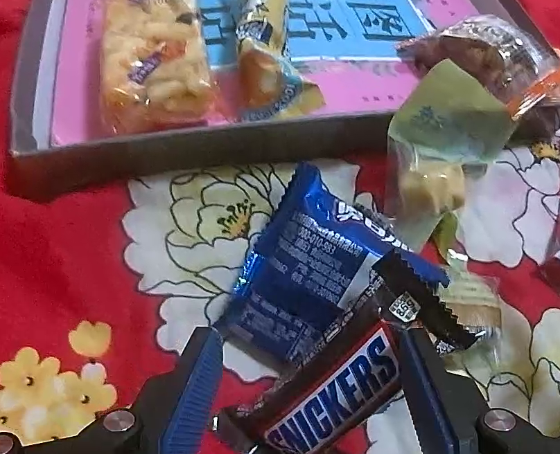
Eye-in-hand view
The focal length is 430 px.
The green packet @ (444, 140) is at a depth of 18.0 cm.
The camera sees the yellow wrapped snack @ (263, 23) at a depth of 18.6 cm.
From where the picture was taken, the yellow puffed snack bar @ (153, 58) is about 16.1 cm away.
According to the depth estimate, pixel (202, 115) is 16.2 cm from the camera.
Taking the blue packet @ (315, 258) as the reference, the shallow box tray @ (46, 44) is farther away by 3.9 cm.
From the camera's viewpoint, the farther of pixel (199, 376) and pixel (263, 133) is pixel (263, 133).
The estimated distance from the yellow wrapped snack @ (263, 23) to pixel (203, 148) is 7.5 cm.
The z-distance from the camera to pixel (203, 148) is 15.9 cm.
